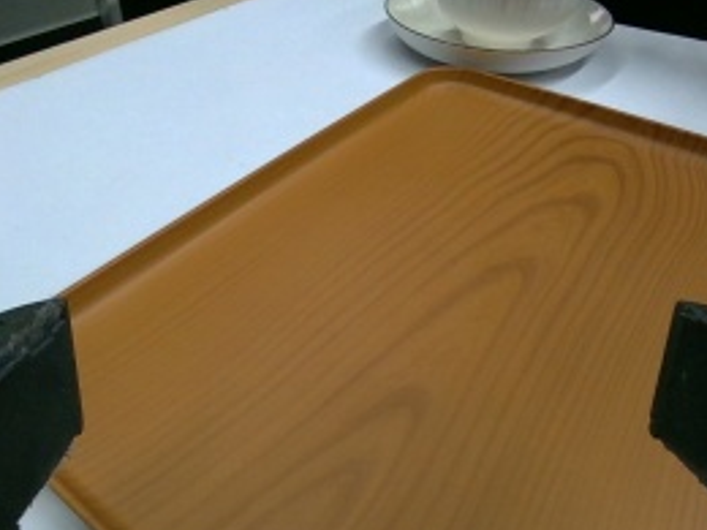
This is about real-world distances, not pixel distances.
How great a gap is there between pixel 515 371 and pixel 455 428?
0.130 ft

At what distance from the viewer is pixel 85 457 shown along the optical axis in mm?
203

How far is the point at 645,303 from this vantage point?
0.28 metres

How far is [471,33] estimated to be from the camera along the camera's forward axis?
1.517 feet

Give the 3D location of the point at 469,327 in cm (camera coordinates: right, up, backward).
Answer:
(5.0, -2.7, -26.1)

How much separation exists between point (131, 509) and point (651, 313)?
0.23 metres

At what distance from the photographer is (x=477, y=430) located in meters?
0.22

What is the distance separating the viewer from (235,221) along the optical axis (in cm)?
30.8

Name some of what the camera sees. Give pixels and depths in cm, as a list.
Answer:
- wooden tray (471, 324): 26.2 cm

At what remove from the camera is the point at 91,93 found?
1.378 feet

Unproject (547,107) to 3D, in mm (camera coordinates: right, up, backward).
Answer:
(131, 107, -414)

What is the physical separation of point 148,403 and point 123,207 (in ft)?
0.46

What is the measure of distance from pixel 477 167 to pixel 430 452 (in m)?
0.20

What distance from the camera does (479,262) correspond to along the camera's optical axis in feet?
0.96

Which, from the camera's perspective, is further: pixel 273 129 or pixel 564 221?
pixel 273 129

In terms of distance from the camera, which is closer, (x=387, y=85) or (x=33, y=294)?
(x=33, y=294)

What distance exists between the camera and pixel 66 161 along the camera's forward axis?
0.35 m

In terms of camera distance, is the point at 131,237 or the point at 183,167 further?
the point at 183,167
